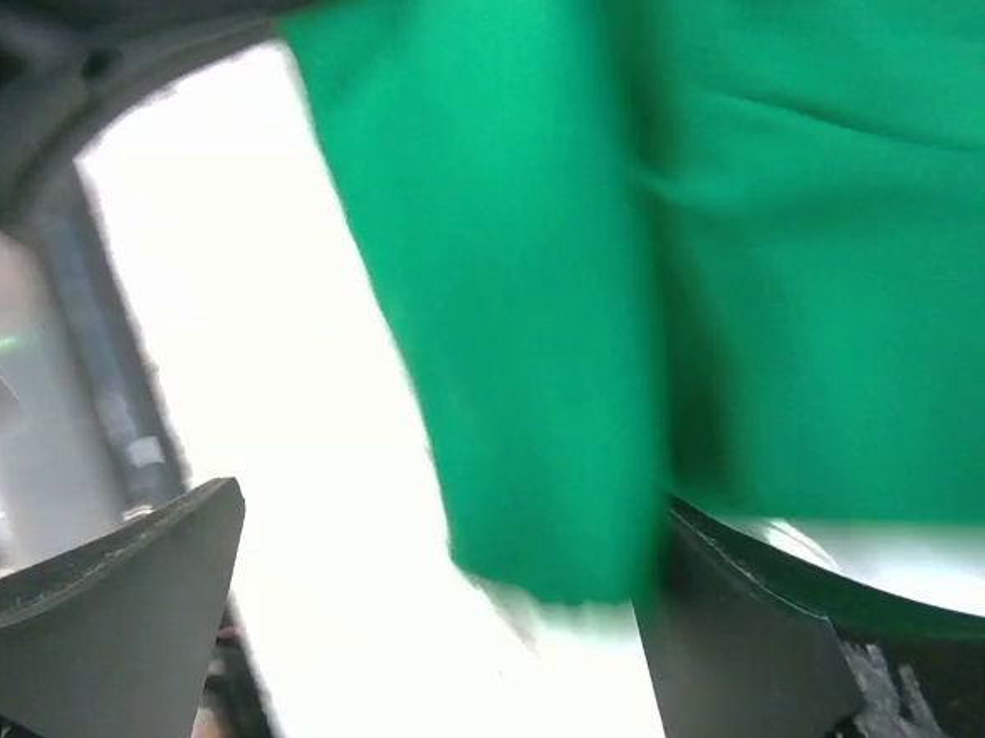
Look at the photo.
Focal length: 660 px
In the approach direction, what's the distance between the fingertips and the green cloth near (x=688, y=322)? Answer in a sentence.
Depth-wise, along the approach, the green cloth lies in front of the fingers by 2.7 centimeters.

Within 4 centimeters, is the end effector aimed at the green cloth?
nope

